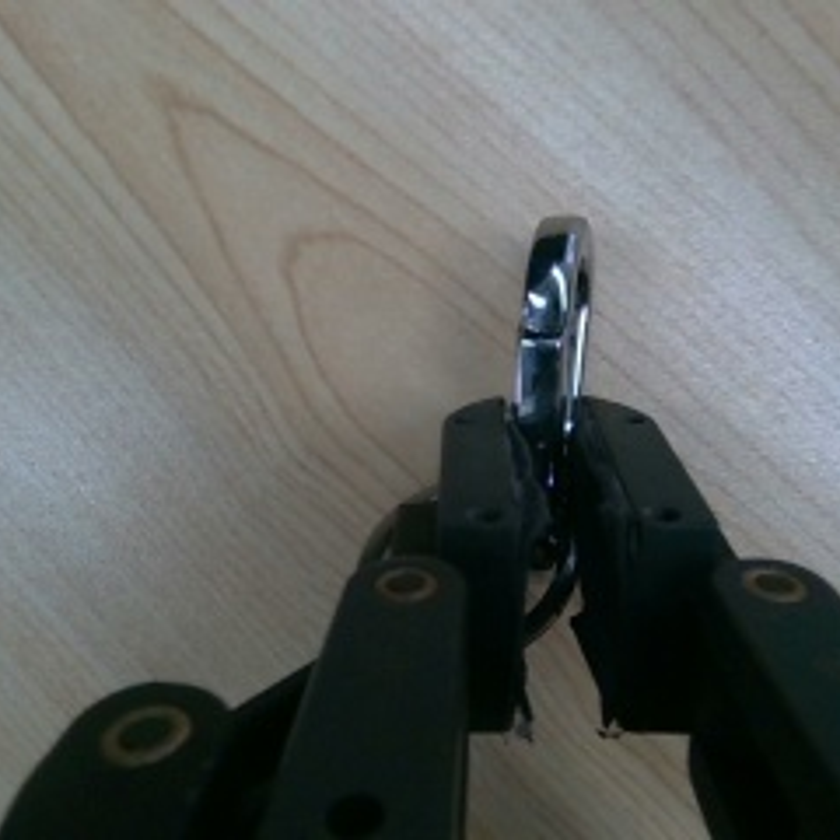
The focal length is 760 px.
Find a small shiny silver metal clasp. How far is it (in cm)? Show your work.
Position in the image: (558, 271)
Opposite edges: (540, 477), (562, 219)
Size in the image = sqrt((562 - 540)^2 + (477 - 219)^2) = 259 px
Real size ≈ 3.0 cm
Distance from the camera = focal length * real size / size in the image = 760 * 3.0 / 259 = 8.8 cm
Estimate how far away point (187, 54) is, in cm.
11.4
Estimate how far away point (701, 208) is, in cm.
11.3
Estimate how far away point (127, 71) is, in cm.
11.4
